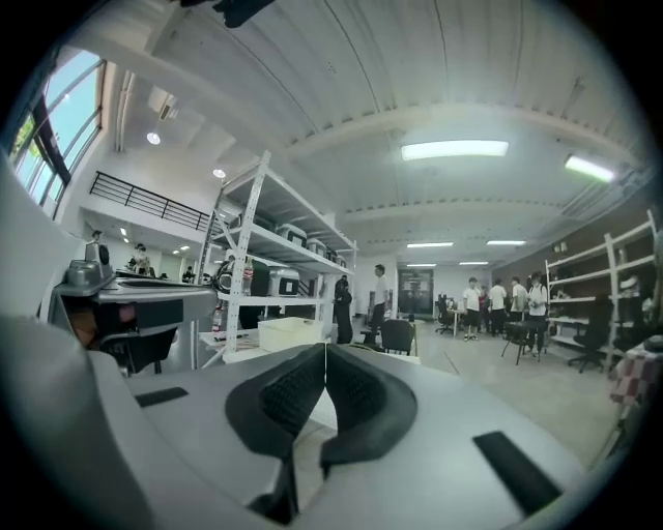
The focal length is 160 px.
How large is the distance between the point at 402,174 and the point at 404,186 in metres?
0.31

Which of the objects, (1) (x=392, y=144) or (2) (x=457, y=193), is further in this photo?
(2) (x=457, y=193)

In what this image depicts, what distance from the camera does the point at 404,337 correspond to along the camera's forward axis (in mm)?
1765

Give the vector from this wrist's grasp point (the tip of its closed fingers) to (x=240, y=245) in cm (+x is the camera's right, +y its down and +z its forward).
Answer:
(-46.4, -17.2, 66.6)

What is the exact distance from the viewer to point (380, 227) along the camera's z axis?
3.84 m

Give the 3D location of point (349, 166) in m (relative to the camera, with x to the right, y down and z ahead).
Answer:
(0.303, -1.468, 2.010)

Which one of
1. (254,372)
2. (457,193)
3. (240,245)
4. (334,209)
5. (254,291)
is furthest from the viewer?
(334,209)

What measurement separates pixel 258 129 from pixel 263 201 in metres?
0.97

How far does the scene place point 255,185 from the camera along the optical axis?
0.83 m

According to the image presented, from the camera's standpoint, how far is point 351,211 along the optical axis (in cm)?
327.7

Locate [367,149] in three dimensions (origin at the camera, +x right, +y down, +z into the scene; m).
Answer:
(0.492, -1.509, 1.684)

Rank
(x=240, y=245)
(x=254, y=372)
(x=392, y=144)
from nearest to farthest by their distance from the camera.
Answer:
(x=254, y=372)
(x=240, y=245)
(x=392, y=144)

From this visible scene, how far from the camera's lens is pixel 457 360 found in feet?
6.68

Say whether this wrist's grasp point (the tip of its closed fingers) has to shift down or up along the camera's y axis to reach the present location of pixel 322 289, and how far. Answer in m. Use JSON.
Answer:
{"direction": "down", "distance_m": 0.321}

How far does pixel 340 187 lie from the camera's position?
2532mm

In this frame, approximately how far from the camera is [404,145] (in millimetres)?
1216

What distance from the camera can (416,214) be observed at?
2.73m

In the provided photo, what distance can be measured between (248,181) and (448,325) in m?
5.94

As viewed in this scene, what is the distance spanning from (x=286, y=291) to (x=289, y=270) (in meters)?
0.18

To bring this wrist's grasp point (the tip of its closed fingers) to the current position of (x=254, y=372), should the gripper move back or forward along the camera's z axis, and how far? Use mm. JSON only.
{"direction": "back", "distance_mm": 43}

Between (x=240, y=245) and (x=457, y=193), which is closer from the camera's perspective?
(x=240, y=245)

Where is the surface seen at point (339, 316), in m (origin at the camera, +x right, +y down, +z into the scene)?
(0.114, 0.515, 1.621)

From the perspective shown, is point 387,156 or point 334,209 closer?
point 387,156

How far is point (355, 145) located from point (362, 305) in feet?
16.37

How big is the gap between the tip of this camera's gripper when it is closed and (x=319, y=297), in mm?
2620

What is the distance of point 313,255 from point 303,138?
149.0 cm

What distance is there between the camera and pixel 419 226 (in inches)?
137.93
